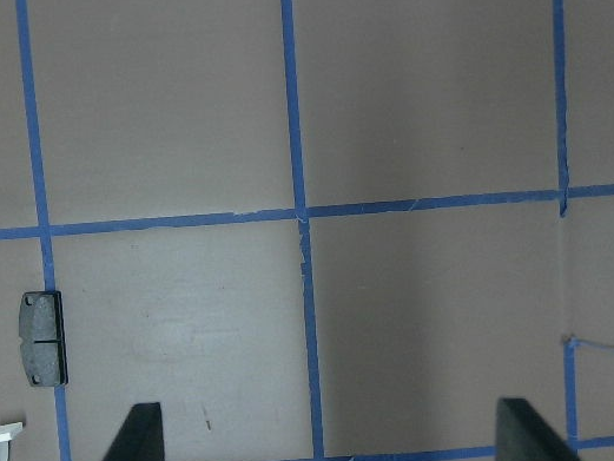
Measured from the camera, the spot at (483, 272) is 518 millimetres away.
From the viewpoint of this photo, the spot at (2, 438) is 493 millimetres away.
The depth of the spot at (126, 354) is 512 millimetres.
